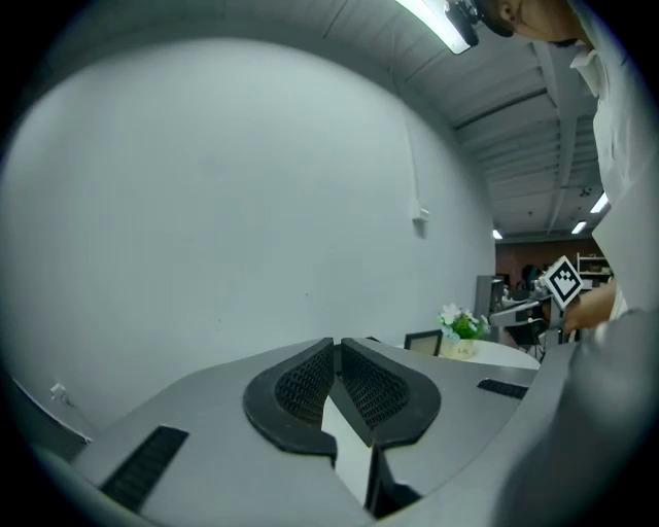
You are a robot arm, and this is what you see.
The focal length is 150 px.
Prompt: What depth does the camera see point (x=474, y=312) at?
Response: 108.4 cm or so.

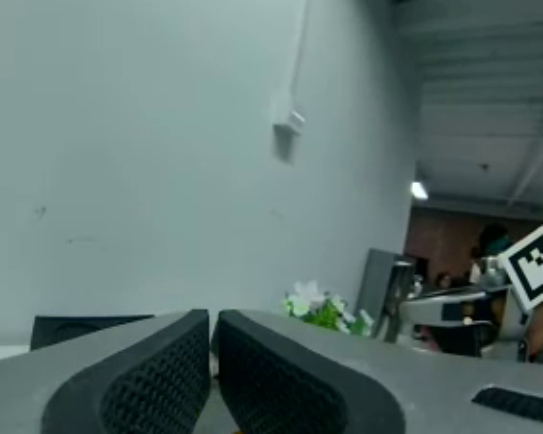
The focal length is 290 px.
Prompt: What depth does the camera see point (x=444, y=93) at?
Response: 250.4 cm or so.

